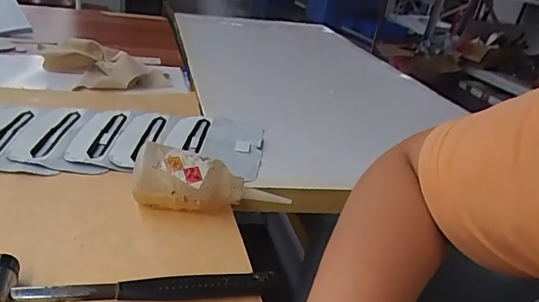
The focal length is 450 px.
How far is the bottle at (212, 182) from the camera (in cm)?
47.8
